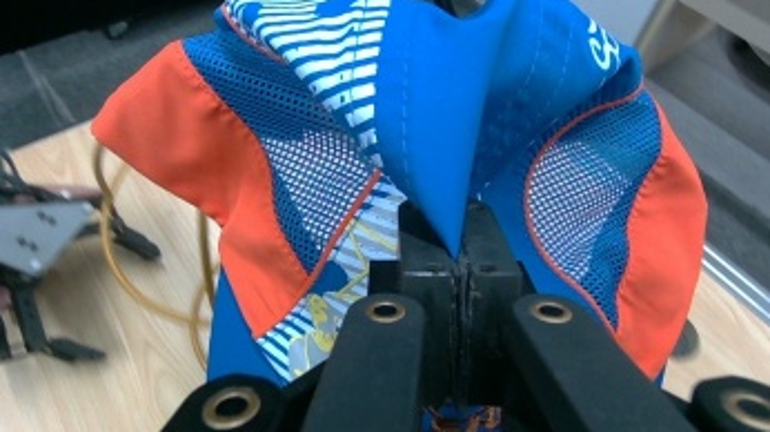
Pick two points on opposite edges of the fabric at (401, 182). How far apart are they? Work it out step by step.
Physical size ≈ 15.6 cm
Edges: (164, 185), (698, 179)
Size in the image = sqrt((698 - 164)^2 + (185 - 179)^2) = 534 px
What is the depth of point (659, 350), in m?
0.129
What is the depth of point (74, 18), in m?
1.391
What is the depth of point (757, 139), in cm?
149.4
